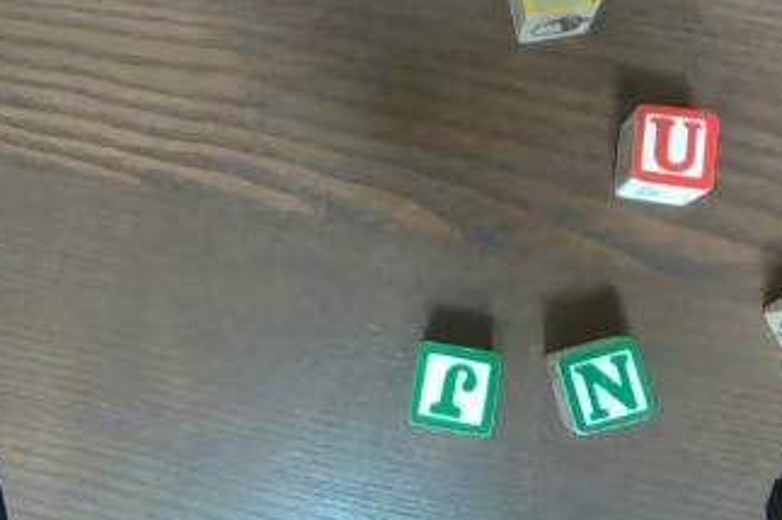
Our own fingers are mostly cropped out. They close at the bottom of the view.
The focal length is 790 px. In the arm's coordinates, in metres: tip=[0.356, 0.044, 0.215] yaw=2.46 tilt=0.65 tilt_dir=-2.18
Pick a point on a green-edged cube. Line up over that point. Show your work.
Green-edged cube: pixel (456, 388)
Going straight down, the gripper lands at: (402, 410)
Gap right in the picture: about 0.020 m
Gap up in the picture: about 0.010 m
Picture right, in the arm's axes = (cos(yaw), sin(yaw)) = (cos(2.46), sin(2.46)) = (-0.777, 0.630)
Picture up, in the arm's axes = (-sin(yaw), cos(yaw)) = (-0.630, -0.777)
Move = gap right * picture right + gap up * picture up = 0.020 * (-0.777, 0.630) + 0.010 * (-0.630, -0.777) = (-0.022, 0.005) m
New position = tip + move = (0.356, 0.044) + (-0.022, 0.005) = (0.334, 0.049) m
Length of the move = sqrt((-0.022)^2 + 0.005^2) = 0.023 m
Already lined up (within 0.02 m)? 0.023 >= 0.02, so no
